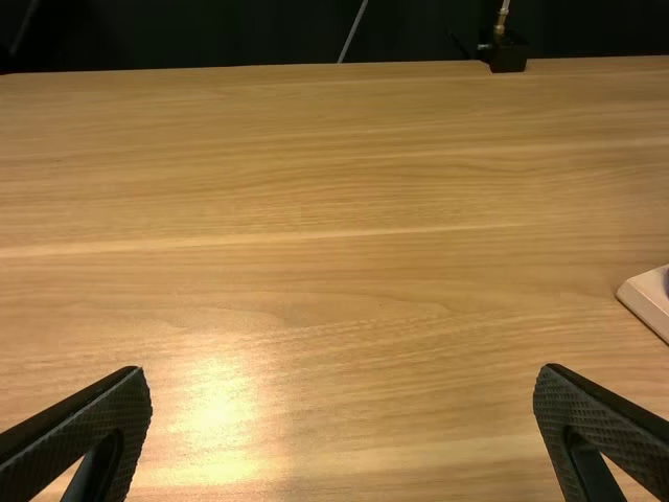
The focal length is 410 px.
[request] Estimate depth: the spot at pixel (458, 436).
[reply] The depth is 0.202 meters.
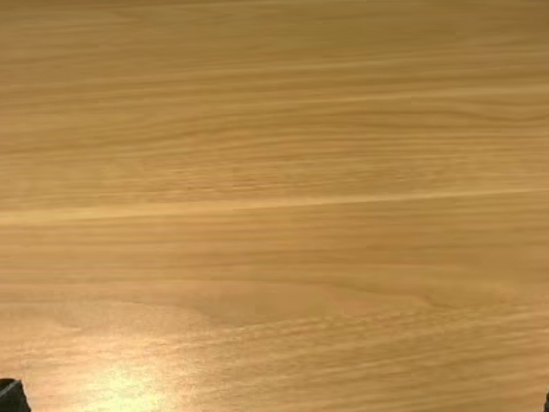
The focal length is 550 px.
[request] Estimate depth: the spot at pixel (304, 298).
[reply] The depth is 0.261 meters.
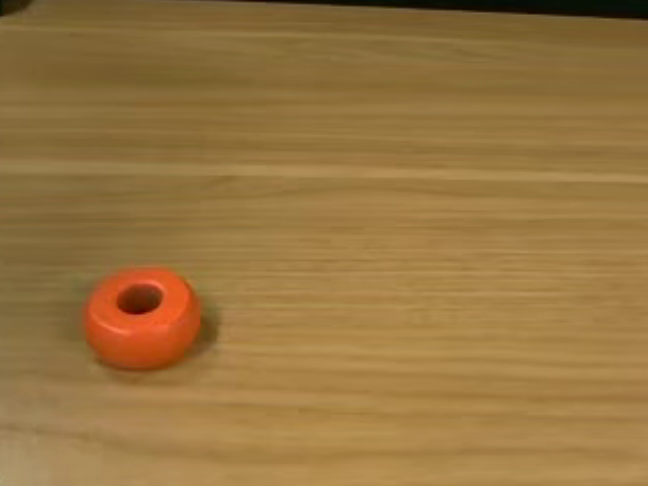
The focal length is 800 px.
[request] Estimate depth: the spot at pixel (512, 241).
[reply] The depth is 0.373 meters.
